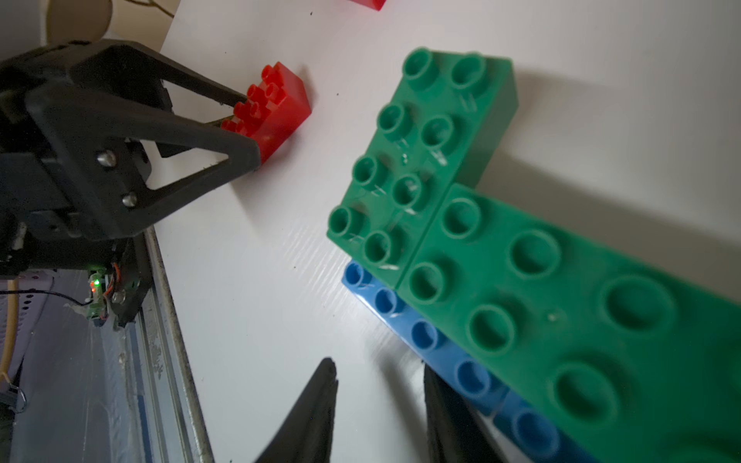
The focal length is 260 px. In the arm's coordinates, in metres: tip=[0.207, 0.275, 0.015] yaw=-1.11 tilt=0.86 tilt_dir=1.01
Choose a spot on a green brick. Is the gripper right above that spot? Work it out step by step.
Green brick: pixel (444, 121)
Where the gripper would land: (391, 368)
Gap right in the picture ≈ 0.036 m
Gap up in the picture ≈ 0.071 m
Picture right, in the arm's axes = (cos(yaw), sin(yaw)) = (cos(-1.11), sin(-1.11)) = (0.445, -0.896)
Picture up, in the arm's axes = (-sin(yaw), cos(yaw)) = (0.896, 0.445)
Move = gap right · picture right + gap up · picture up = 0.036 · (0.445, -0.896) + 0.071 · (0.896, 0.445) = (0.080, -0.001) m
Goal = tip + move = (0.207, 0.275) + (0.080, -0.001) = (0.287, 0.274) m
Distance to move = √(0.080² + (-0.001)²) = 0.080 m
Lined up (within 0.02 m)? 0.080 ≥ 0.02, so no
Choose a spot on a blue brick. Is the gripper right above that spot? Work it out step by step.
Blue brick: pixel (379, 298)
Where the gripper would land: (391, 368)
Gap right in the picture ≈ 0.009 m, after correcting for the viewing angle (in raw pixels, the point is left of the landing spot)
Gap up in the picture ≈ 0.026 m
Picture right, in the arm's axes = (cos(yaw), sin(yaw)) = (cos(-1.11), sin(-1.11)) = (0.445, -0.896)
Picture up, in the arm's axes = (-sin(yaw), cos(yaw)) = (0.896, 0.445)
Move = gap right · picture right + gap up · picture up = 0.009 · (0.445, -0.896) + 0.026 · (0.896, 0.445) = (0.027, 0.004) m
Goal = tip + move = (0.207, 0.275) + (0.027, 0.004) = (0.234, 0.279) m
Distance to move = √(0.027² + 0.004²) = 0.027 m
Lined up (within 0.02 m)? 0.027 ≥ 0.02, so no
